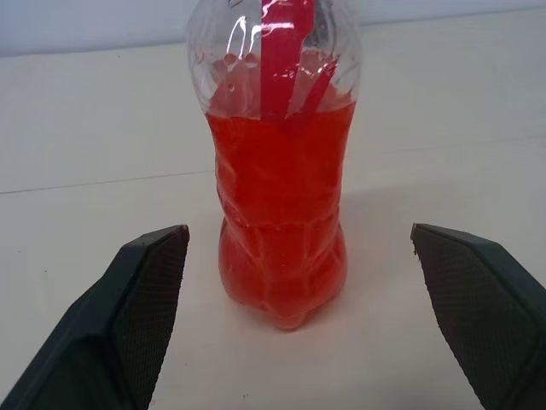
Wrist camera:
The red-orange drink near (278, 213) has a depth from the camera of 113 mm.
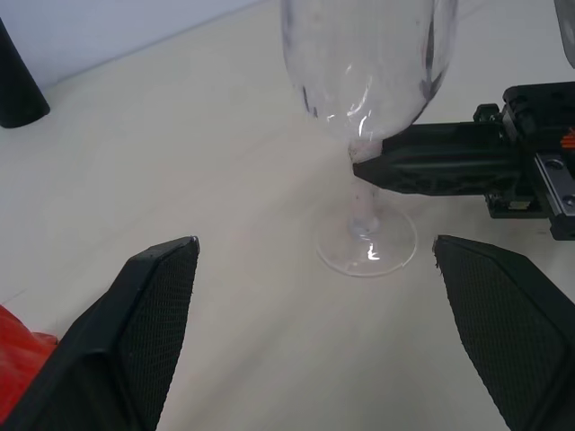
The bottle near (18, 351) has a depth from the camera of 140 mm.
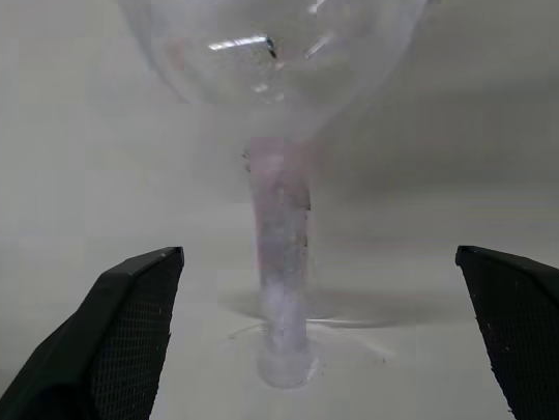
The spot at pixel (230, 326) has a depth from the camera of 172 mm.
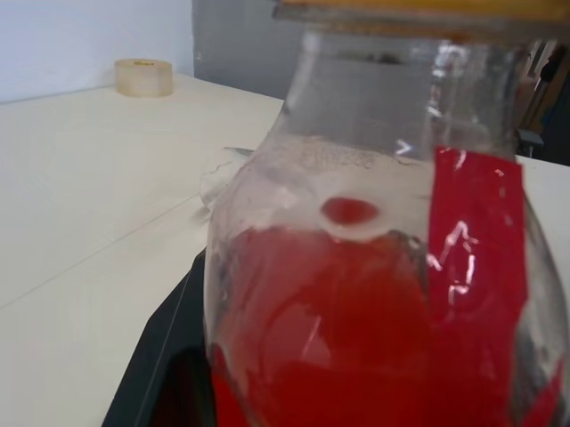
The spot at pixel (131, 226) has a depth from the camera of 271 mm.
